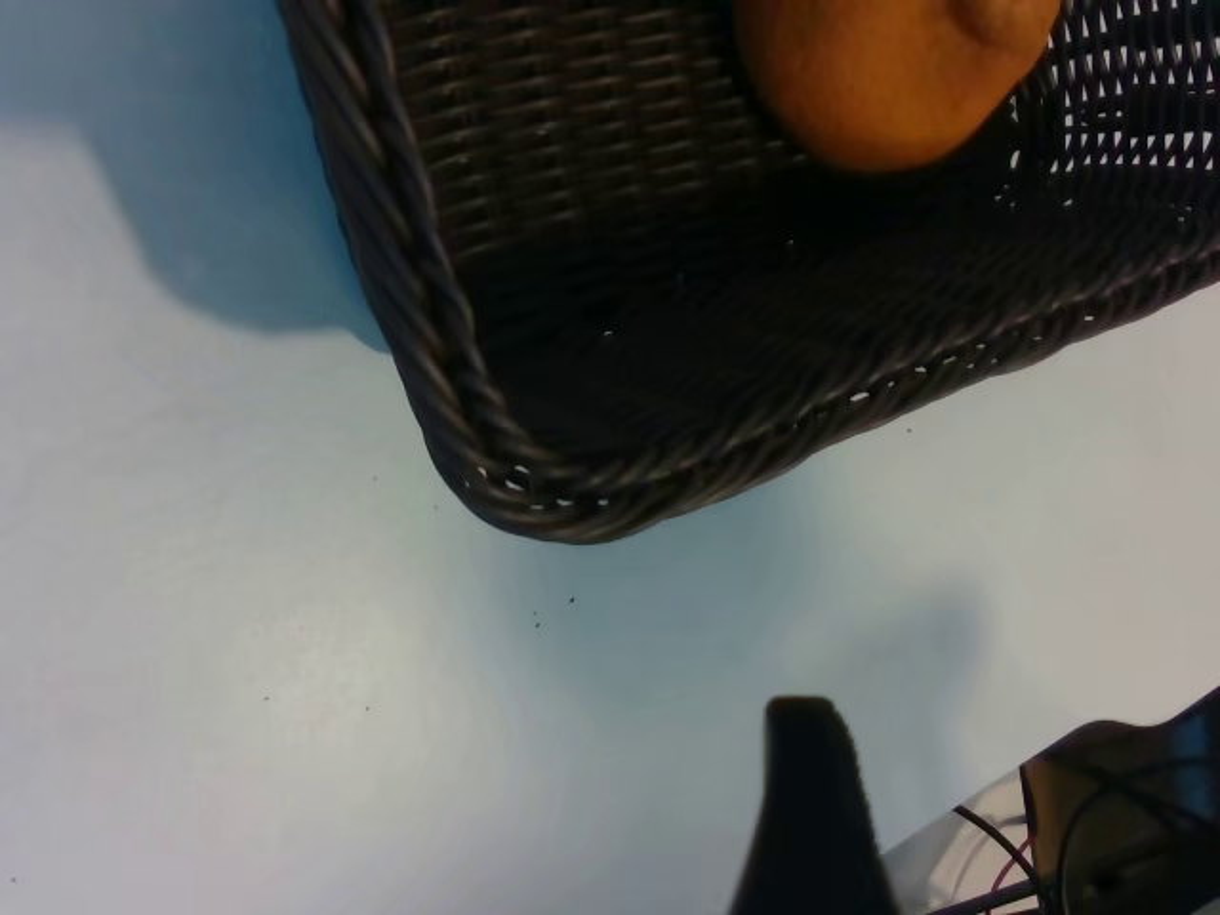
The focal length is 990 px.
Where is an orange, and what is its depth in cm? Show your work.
Pixel: (879, 88)
Edge pixels: (755, 86), (1015, 86)
Size in the image = 1015 - 755 = 260 px
Actual size ≈ 5.9 cm
Distance from the camera = focal length * actual size / size in the image = 990 * 5.9 / 260 = 22.5 cm
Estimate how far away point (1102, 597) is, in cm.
34.5
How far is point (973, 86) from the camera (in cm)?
22.3
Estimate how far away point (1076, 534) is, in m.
0.333
